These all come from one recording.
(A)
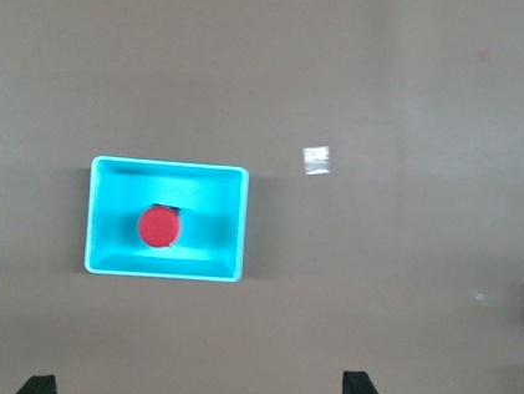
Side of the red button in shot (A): left.
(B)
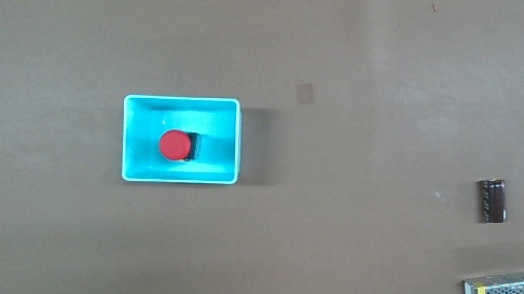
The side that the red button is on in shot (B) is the left.
